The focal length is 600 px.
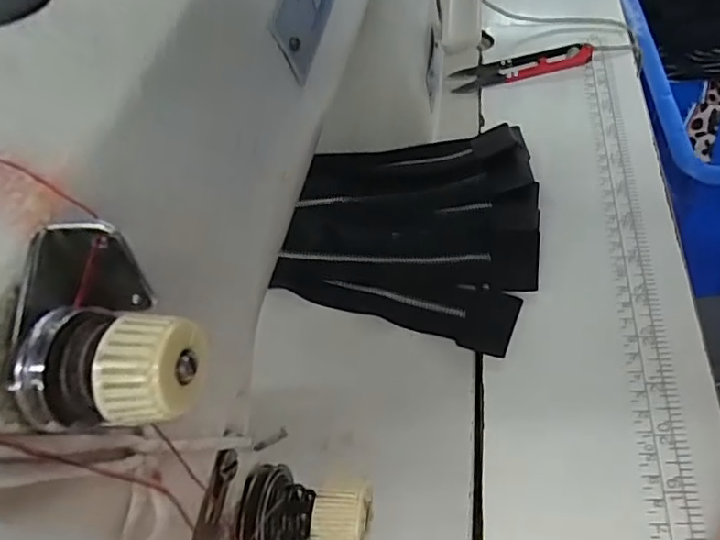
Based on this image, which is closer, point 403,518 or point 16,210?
point 16,210

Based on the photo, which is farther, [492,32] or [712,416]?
[492,32]

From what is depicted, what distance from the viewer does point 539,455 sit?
271mm

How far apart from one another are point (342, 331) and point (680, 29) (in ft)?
1.973

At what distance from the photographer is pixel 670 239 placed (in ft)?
1.032

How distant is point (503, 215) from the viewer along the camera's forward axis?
1.077 ft

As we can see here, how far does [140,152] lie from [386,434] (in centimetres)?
20.8

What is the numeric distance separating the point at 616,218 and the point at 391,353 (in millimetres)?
150

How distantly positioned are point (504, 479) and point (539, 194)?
16.0cm

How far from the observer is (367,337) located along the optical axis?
323 mm

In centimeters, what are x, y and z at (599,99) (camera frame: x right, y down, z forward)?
(16.5, -11.8, 38.5)

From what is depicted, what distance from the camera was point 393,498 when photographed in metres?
0.279

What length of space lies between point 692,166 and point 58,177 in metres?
0.403

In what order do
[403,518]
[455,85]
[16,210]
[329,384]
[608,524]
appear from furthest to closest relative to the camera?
[455,85], [329,384], [403,518], [608,524], [16,210]

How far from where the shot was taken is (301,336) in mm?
333

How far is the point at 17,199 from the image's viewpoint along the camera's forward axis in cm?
10.5

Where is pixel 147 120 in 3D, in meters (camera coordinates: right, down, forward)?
(-0.038, -0.029, 0.124)

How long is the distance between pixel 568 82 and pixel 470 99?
7.1 cm

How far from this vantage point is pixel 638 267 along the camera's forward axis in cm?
30.9

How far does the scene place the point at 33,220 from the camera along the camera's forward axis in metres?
0.104

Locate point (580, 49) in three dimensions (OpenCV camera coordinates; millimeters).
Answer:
(158, -158, 402)

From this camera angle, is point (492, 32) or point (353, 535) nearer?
point (353, 535)

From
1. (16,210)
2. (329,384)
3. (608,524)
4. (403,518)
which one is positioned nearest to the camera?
(16,210)
